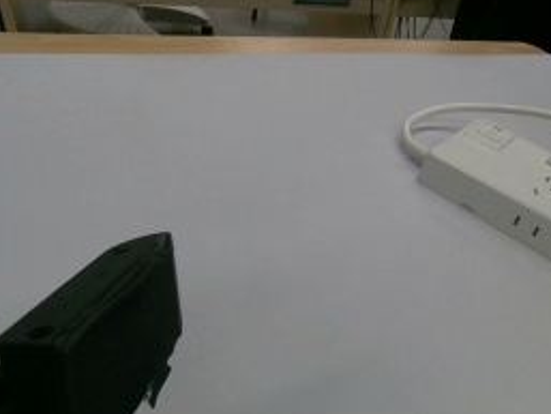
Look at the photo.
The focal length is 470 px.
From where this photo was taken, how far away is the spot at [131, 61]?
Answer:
15.7 inches
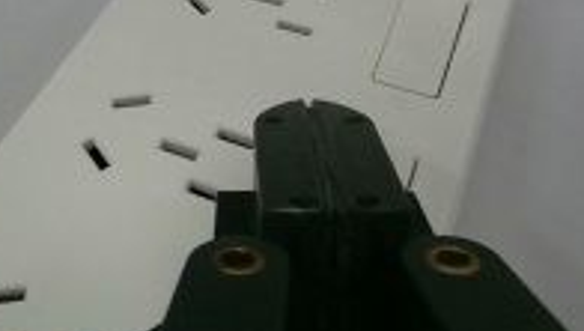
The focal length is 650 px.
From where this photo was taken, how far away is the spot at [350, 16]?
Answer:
5.5 inches
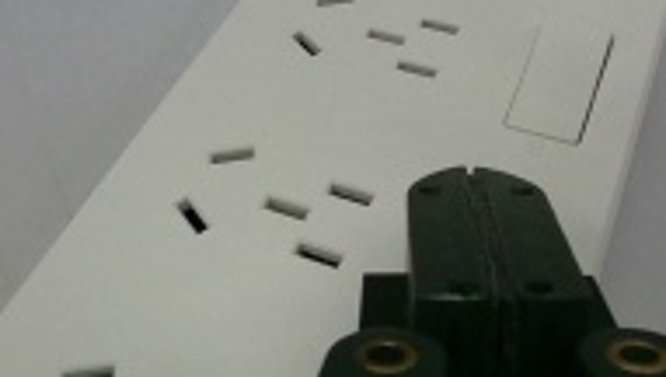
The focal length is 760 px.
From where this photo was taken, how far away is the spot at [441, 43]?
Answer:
5.8 inches
